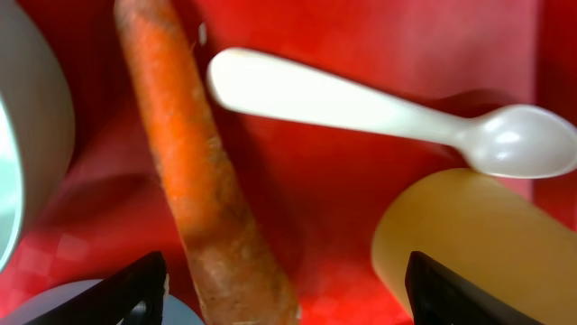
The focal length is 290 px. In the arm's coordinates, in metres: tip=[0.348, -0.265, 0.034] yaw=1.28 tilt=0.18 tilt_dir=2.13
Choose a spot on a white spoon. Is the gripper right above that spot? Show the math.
White spoon: at (516, 143)
Where the gripper would land: (277, 210)
Offset right in the picture ≈ 0.099 m
Offset up in the picture ≈ 0.033 m
Picture right, in the arm's axes = (cos(yaw), sin(yaw)) = (cos(1.28), sin(1.28)) = (0.287, 0.958)
Picture up, in the arm's axes = (-sin(yaw), cos(yaw)) = (-0.958, 0.287)
Move = offset right × picture right + offset up × picture up = 0.099 × (0.287, 0.958) + 0.033 × (-0.958, 0.287) = (-0.003, 0.104) m
New position = tip + move = (0.348, -0.265) + (-0.003, 0.104) = (0.345, -0.161) m
Distance to move = √((-0.003)² + 0.104²) = 0.104 m
Lined up (within 0.02 m)? 0.104 ≥ 0.02, so no
